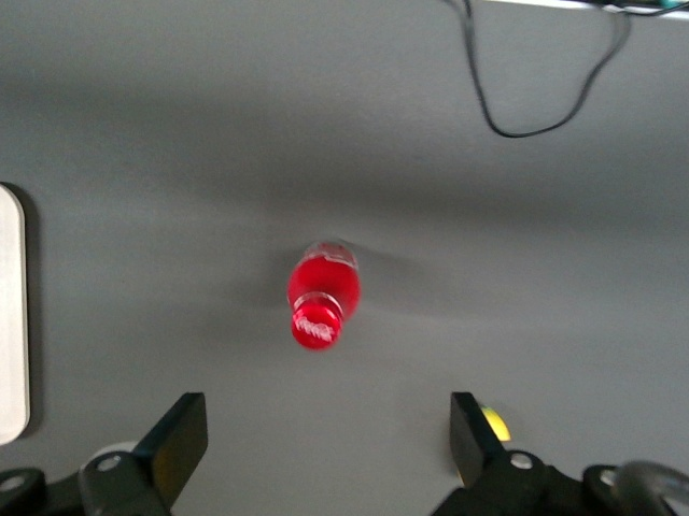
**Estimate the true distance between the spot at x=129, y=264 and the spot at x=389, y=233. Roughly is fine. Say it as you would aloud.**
Twenty-five centimetres.

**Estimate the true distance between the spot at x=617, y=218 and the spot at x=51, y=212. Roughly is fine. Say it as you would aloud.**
Fifty-four centimetres.

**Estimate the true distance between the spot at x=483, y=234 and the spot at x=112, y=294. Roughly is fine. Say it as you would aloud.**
Thirty-seven centimetres.

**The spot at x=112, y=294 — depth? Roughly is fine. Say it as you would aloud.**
Forty centimetres.

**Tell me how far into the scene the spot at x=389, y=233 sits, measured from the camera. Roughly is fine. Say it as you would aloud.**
Forty centimetres.

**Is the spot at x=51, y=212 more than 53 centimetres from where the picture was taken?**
No.

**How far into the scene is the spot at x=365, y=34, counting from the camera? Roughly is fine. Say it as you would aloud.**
Thirty-seven centimetres.

